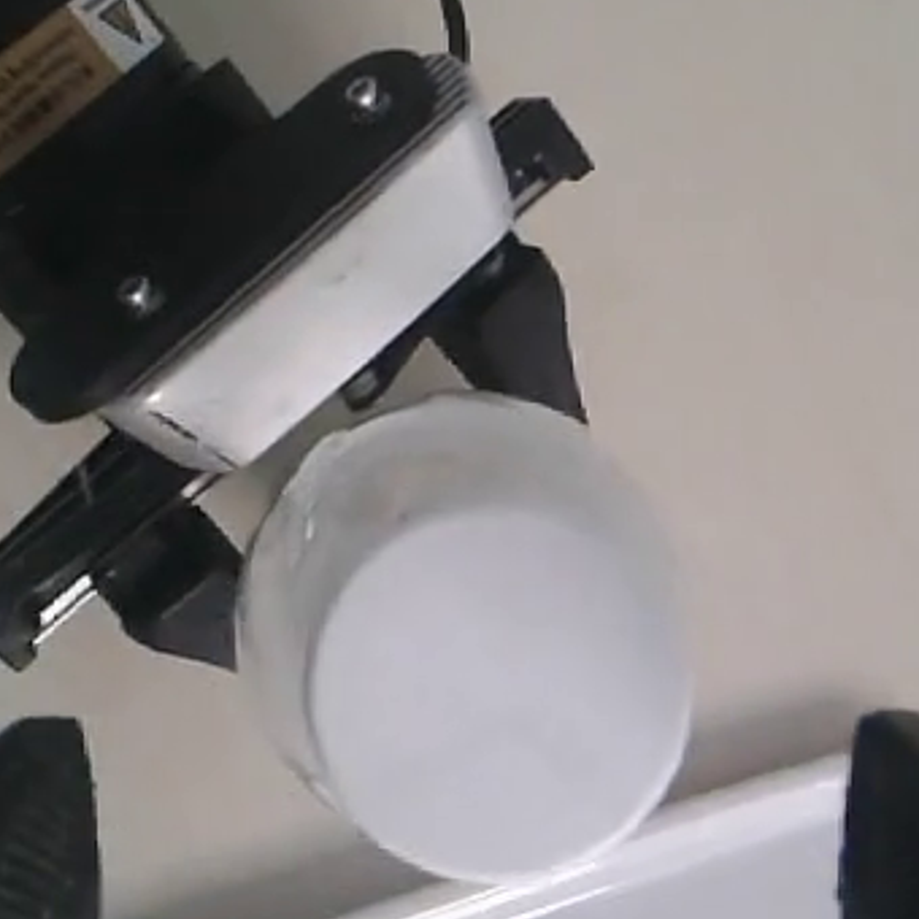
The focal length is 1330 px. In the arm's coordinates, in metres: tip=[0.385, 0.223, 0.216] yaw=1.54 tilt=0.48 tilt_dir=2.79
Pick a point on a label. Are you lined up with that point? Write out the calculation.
Label: pixel (66, 63)
Spot straight below the gripper: (432, 776)
Offset right in the picture ≈ -0.054 m
Offset up in the picture ≈ 0.114 m
Picture right, in the arm's axes = (cos(yaw), sin(yaw)) = (cos(1.54), sin(1.54)) = (0.031, 1.000)
Picture up, in the arm's axes = (-sin(yaw), cos(yaw)) = (-1.000, 0.031)
Move = offset right * picture right + offset up * picture up = -0.054 * (0.031, 1.000) + 0.114 * (-1.000, 0.031) = (-0.116, -0.050) m
New position = tip + move = (0.385, 0.223) + (-0.116, -0.050) = (0.269, 0.173) m
Distance to move = sqrt((-0.116)^2 + (-0.050)^2) = 0.126 m
Lined up (within 0.02 m)? 0.126 >= 0.02, so no
